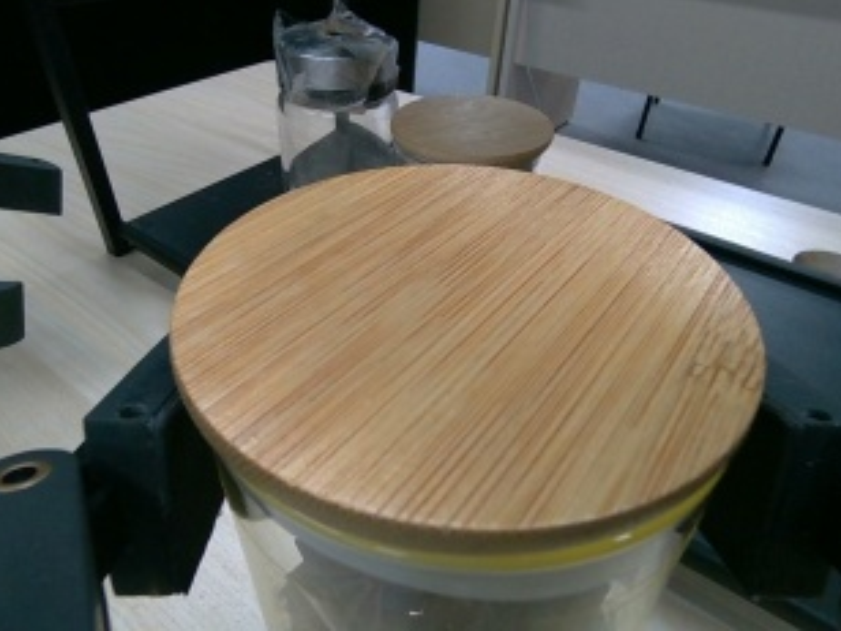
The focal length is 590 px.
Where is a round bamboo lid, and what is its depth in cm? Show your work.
Pixel: (468, 345)
Edges: (173, 359), (763, 359)
Span in the image = 763 - 173 = 590 px
Physical span ≈ 5.5 cm
Distance = focal length · physical span / span in the image = 590 · 5.5 / 590 = 5.5 cm
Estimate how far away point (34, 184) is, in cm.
25.1
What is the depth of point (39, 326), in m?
0.29
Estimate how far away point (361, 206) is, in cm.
7.4
